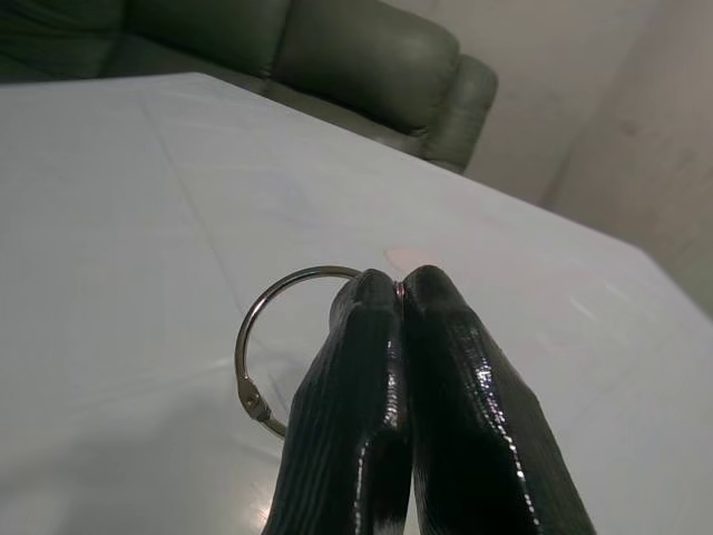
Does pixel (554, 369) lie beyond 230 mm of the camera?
Yes.
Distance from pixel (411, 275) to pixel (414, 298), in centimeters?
1.6 cm.
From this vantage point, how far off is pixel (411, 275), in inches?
4.0 in.
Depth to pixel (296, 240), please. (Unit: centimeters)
34.0 cm.
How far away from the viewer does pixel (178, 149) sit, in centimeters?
41.1 cm.
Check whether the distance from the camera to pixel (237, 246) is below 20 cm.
No.
